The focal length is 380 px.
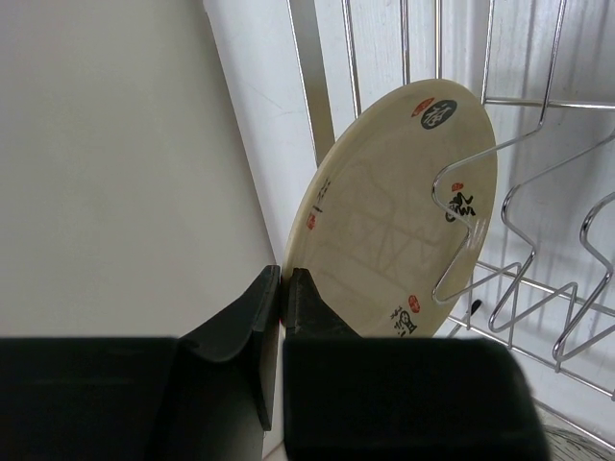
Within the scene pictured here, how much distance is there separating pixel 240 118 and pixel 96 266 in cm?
23.6

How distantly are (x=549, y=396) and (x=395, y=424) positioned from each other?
337 mm

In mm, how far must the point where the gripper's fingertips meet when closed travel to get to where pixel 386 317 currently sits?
80

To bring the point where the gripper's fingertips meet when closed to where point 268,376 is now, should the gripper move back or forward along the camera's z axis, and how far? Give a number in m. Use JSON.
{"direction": "back", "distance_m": 0.058}

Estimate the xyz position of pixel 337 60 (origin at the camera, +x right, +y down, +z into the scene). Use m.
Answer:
(0.029, -0.135, 0.291)

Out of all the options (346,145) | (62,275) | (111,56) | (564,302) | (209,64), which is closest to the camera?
(346,145)

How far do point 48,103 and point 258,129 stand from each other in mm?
205

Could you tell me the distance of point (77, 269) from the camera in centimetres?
40.2

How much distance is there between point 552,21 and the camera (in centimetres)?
18.0

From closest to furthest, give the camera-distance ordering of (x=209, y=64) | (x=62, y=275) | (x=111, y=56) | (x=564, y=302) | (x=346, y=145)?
(x=346, y=145), (x=564, y=302), (x=111, y=56), (x=62, y=275), (x=209, y=64)

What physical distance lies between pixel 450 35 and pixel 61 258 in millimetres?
402

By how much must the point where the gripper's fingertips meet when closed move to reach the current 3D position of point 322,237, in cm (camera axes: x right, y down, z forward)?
(1.4, -1.5, 0.1)

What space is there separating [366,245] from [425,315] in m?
0.075

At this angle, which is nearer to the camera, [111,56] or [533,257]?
[533,257]

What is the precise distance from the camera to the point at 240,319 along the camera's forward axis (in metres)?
0.091

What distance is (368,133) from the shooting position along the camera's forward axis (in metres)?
0.138

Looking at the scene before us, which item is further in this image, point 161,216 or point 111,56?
point 161,216

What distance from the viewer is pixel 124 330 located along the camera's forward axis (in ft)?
1.494

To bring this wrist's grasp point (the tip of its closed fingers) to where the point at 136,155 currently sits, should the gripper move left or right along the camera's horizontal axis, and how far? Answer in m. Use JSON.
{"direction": "left", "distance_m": 0.172}

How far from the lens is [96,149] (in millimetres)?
382

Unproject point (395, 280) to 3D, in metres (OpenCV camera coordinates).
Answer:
(0.050, 0.024, 0.197)

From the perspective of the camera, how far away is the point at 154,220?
442 millimetres

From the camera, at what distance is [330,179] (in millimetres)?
137

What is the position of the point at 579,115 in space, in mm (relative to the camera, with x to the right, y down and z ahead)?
(141, -60, 189)

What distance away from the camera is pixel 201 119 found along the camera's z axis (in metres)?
0.443

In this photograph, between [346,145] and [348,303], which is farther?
[348,303]

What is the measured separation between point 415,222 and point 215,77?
0.346 meters
